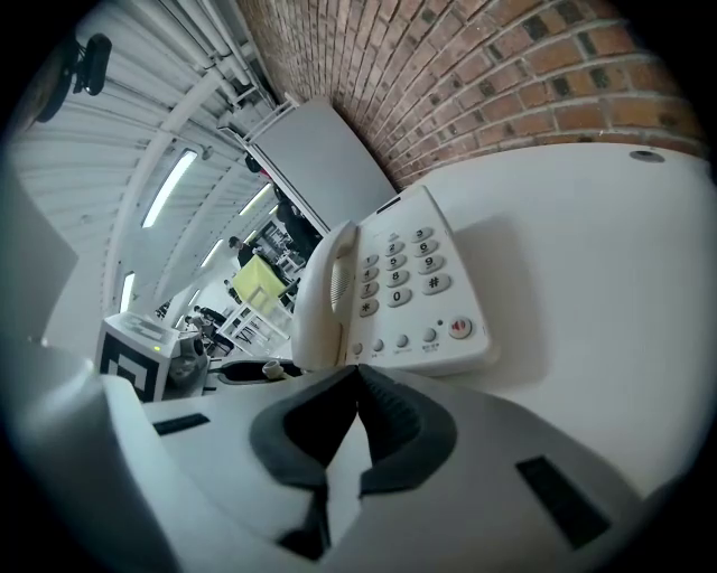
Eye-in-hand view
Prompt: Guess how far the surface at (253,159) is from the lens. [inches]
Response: around 43.9 in

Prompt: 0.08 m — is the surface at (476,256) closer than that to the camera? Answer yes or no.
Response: no

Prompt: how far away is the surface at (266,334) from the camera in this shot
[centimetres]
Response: around 262.8 cm

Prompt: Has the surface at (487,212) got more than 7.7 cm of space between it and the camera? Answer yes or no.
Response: yes

